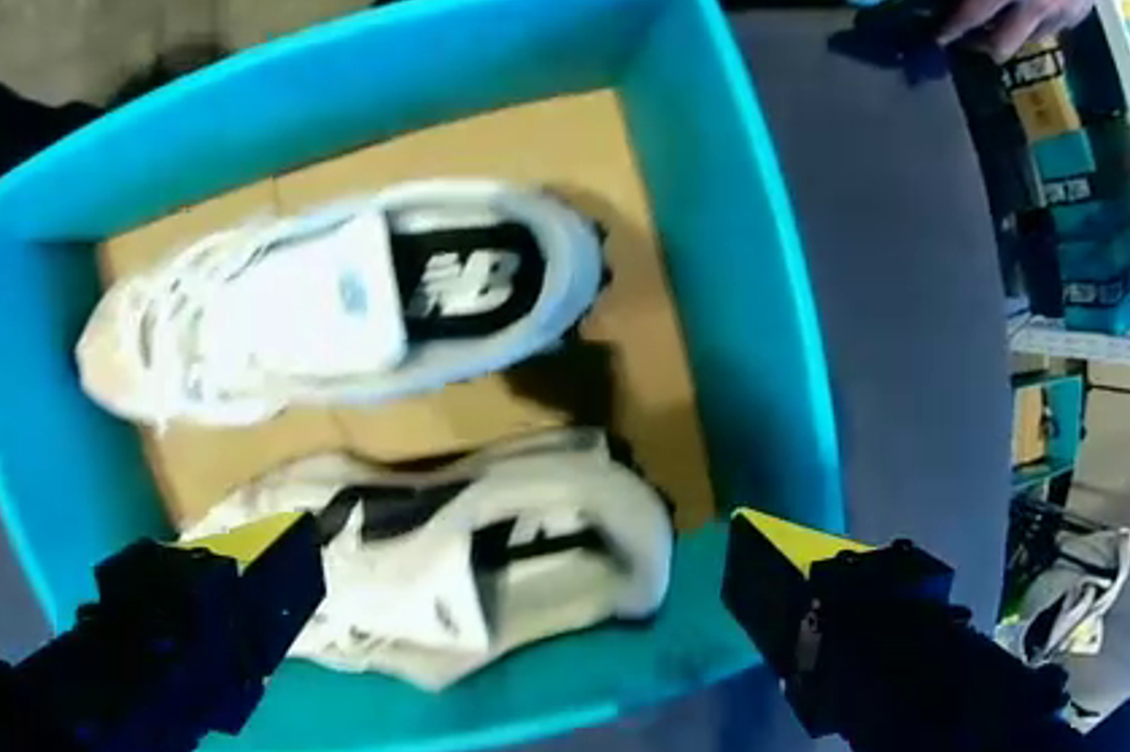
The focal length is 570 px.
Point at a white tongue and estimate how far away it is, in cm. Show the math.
Pixel: (316, 311)
Opposite edges: (299, 238), (323, 377)
Span in pixels = sqrt((323 - 299)^2 + (377 - 238)^2) = 141 px
Actual span: about 5.6 cm
Depth = focal length * actual span / span in pixels = 570 * 5.6 / 141 = 22.6 cm
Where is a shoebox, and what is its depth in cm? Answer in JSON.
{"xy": [330, 92], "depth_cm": 22.6}
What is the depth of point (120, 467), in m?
0.274
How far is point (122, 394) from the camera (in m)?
0.239
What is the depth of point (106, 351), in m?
0.236
